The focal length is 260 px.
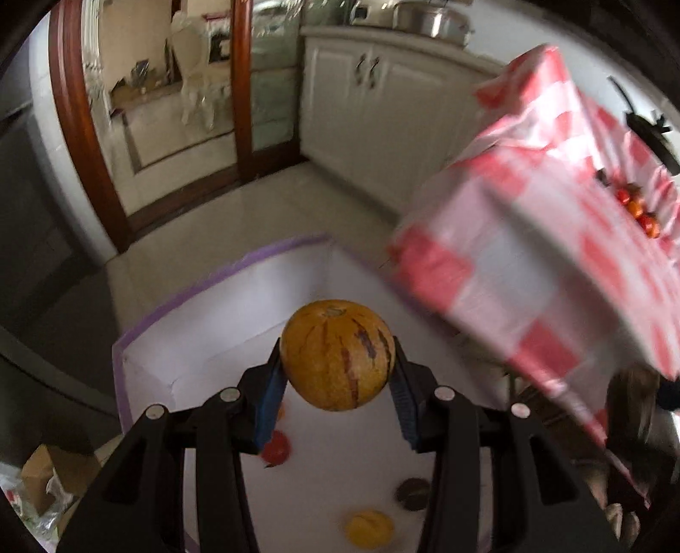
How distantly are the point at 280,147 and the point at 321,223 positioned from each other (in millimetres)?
584

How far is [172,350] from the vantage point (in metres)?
0.219

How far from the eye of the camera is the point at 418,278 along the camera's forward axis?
15.7cm

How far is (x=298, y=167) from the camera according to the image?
139.3cm

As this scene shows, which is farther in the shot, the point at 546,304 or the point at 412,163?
the point at 412,163

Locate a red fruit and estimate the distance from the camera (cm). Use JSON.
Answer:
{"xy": [278, 447], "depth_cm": 20.8}

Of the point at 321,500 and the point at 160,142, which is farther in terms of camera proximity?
the point at 160,142

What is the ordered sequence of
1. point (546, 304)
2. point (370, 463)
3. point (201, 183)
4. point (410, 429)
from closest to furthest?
1. point (410, 429)
2. point (546, 304)
3. point (370, 463)
4. point (201, 183)

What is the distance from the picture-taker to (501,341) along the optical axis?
14.6 cm

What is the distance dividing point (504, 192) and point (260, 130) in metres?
1.411

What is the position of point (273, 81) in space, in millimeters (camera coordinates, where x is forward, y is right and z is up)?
(1039, -337, 997)

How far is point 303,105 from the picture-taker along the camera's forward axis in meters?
1.100

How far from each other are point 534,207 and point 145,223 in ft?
4.635

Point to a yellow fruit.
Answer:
[368, 528]

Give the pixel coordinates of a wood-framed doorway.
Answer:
(83, 127)

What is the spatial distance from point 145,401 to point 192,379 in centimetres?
8.4

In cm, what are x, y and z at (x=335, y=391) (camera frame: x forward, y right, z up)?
(8.3, -0.2, -3.9)

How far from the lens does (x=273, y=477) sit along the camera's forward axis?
7.90 inches

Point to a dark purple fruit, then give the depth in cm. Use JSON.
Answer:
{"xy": [412, 494], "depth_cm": 19.1}

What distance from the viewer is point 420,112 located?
71.6cm

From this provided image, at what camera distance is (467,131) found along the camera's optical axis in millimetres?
642

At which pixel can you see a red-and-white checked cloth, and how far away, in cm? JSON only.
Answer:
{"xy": [531, 254], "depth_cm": 13.4}
